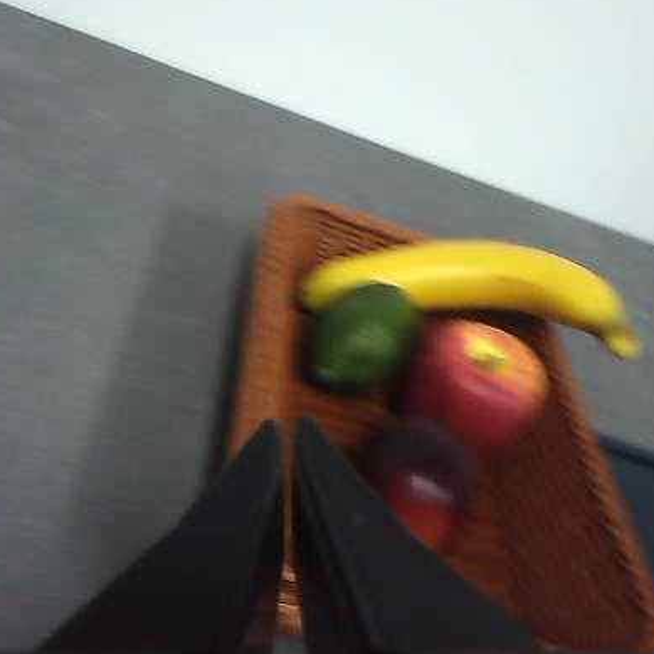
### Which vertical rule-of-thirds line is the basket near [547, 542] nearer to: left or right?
Right

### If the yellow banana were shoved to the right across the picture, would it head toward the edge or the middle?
The edge

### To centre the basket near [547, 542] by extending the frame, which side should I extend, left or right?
Right

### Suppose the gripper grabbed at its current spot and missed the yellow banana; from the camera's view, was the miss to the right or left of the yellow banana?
Left

